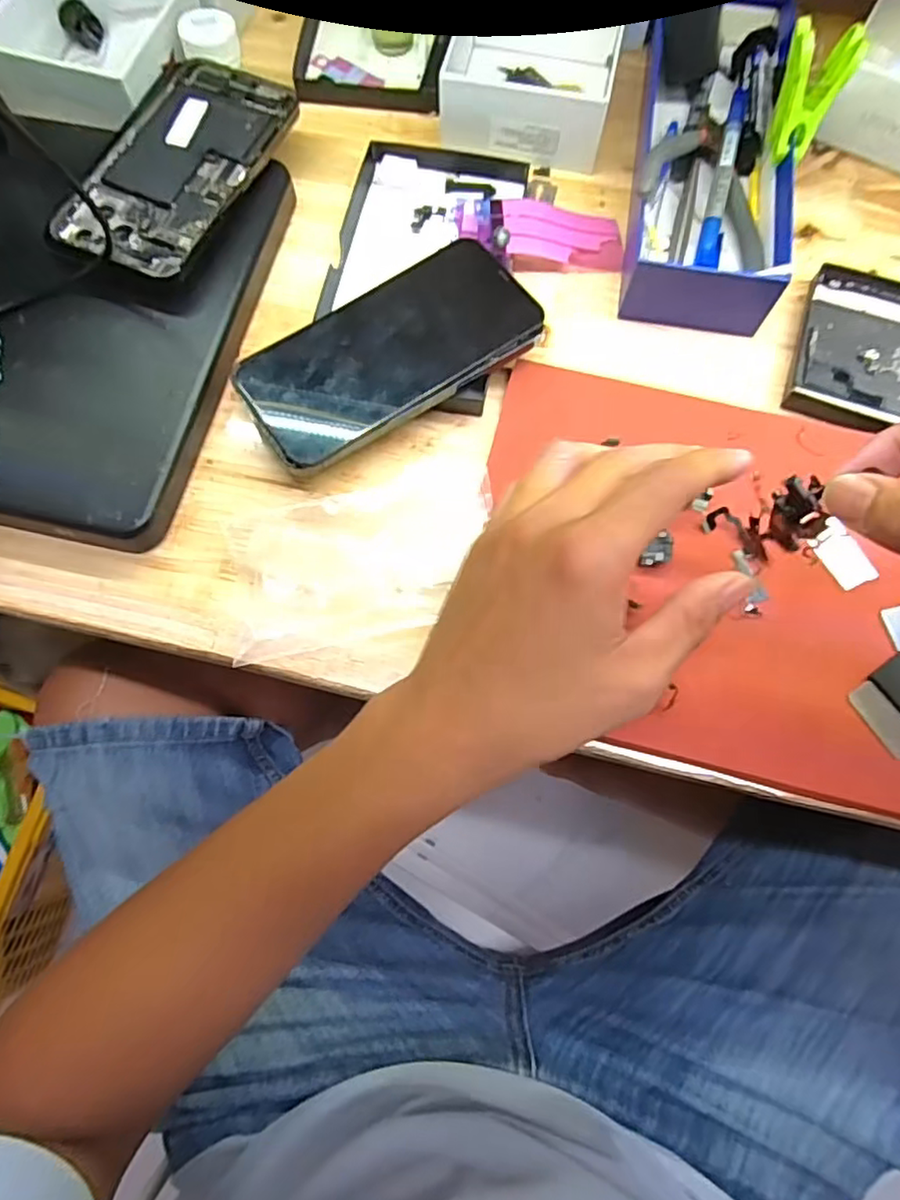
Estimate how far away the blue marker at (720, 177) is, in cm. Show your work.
Edges: (737, 87), (705, 269)
Actual size parallel to the image plane ≈ 11.3 cm
Apparent size = √((737 − 705)² + (269 − 87)²) = 185 px
Focal length ≈ 620 px
Distance = focal length × actual size ÷ apparent size = 620 × 11.3 ÷ 185 = 37.9 cm
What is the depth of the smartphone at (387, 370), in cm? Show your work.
Edges: (258, 431), (521, 284)
Actual size parallel to the image plane ≈ 15.8 cm
Apparent size = √((521 − 258)² + (431 − 284)²) = 301 px
Distance = focal length × actual size ÷ apparent size = 620 × 15.8 ÷ 301 = 32.5 cm
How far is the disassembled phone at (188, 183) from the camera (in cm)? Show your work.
Edges: (257, 76), (112, 262)
Actual size parallel to the image plane ≈ 13.6 cm
Apparent size = √((257 − 112)² + (262 − 76)²) = 236 px
Distance = focal length × actual size ÷ apparent size = 620 × 13.6 ÷ 236 = 35.7 cm
